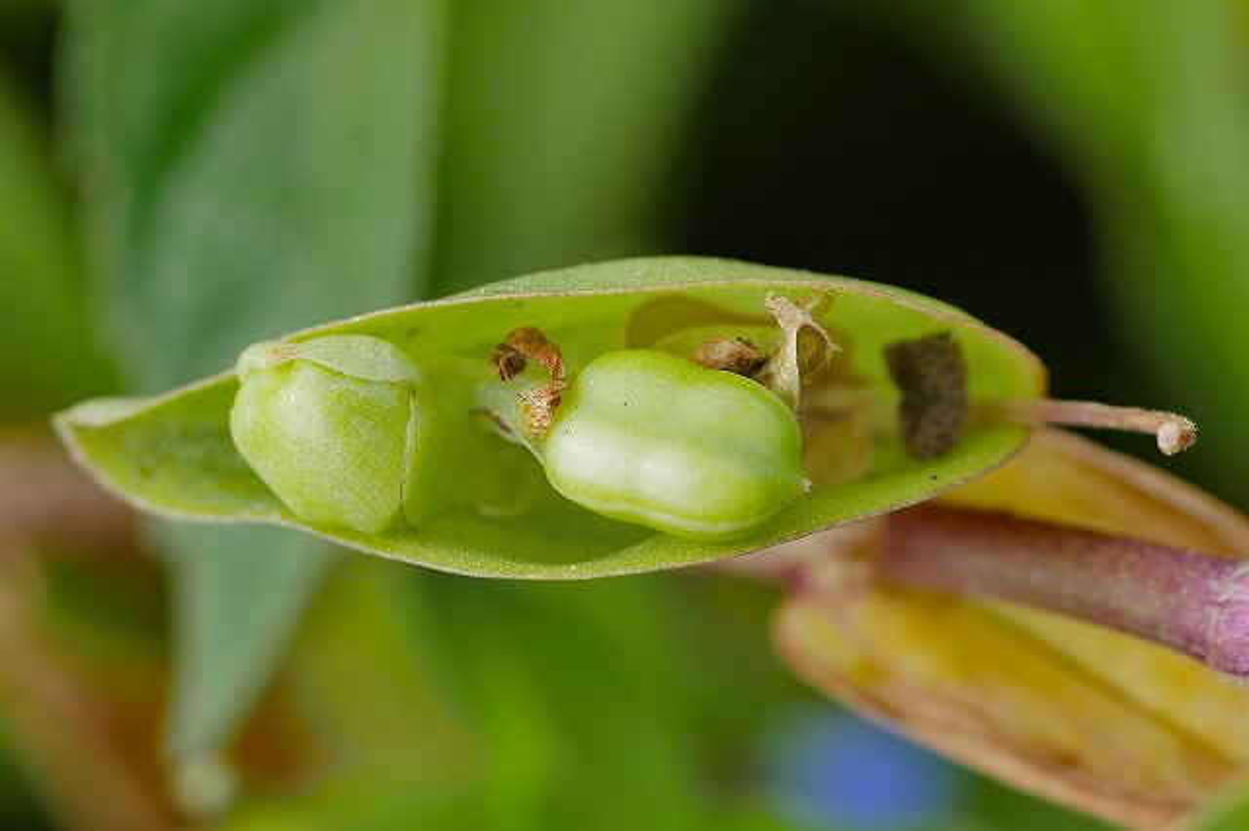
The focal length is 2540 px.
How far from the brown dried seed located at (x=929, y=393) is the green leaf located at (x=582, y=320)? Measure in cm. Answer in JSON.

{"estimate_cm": 1}

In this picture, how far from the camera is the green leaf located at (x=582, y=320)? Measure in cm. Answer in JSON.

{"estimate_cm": 6}

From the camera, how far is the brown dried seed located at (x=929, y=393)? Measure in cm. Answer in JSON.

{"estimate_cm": 6}

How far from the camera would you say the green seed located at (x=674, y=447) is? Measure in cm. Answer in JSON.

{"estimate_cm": 5}

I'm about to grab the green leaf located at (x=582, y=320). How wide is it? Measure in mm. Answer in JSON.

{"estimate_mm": 7}

